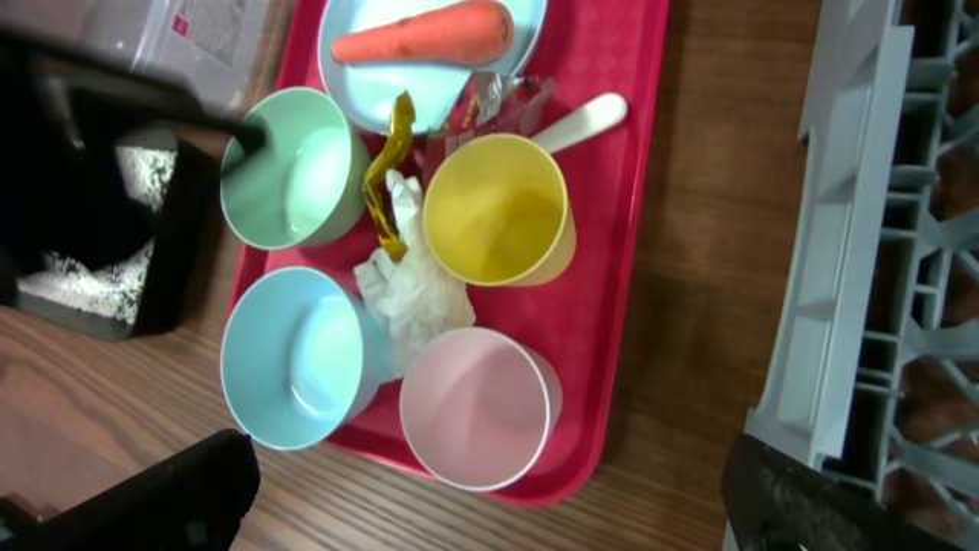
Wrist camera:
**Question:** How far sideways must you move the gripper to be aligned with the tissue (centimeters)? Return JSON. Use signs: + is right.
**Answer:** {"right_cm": -4.1}

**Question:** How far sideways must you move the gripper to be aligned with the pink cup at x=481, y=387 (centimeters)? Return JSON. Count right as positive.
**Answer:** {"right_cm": -0.3}

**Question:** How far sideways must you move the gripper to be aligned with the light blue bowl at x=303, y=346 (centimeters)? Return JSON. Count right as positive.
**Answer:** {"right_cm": -14.0}

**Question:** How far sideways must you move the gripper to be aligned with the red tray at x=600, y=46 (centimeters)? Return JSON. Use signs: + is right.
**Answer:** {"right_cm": 7.5}

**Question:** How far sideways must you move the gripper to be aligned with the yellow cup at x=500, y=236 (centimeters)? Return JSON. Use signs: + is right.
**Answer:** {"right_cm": 0.9}

